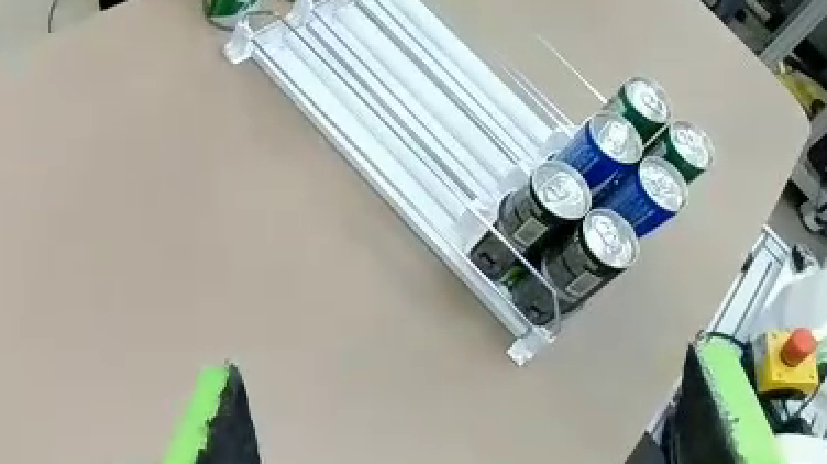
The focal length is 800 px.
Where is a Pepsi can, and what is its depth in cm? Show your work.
Location: (649, 194)
Opposite edges: (623, 173), (673, 216)
Span in pixels = √((673 − 623)² + (216 − 173)²) = 66 px
Actual span ≈ 5.4 cm
Distance = focal length × actual span ÷ span in pixels = 800 × 5.4 ÷ 66 = 65.5 cm
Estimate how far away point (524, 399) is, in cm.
62.4
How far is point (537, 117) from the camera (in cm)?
81.5
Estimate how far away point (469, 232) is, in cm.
69.0
